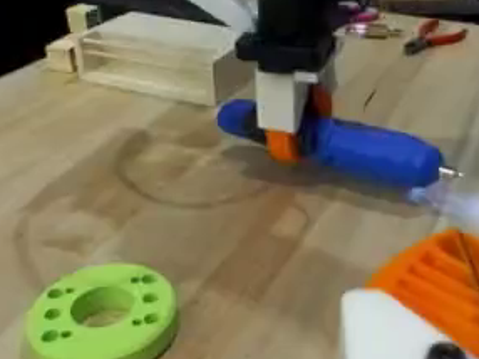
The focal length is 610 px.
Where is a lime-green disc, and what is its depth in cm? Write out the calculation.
Position in the image: (101, 331)
Edges: (26, 335), (176, 310)
Apparent size = √((176 - 26)² + (335 - 310)²) = 152 px
True size ≈ 8.6 cm
Depth = focal length · true size / apparent size = 610 · 8.6 / 152 = 34.5 cm
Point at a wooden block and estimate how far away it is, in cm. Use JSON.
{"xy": [156, 56], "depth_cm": 68.9}
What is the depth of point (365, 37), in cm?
87.7
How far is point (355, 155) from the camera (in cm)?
51.2
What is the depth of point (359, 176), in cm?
52.4
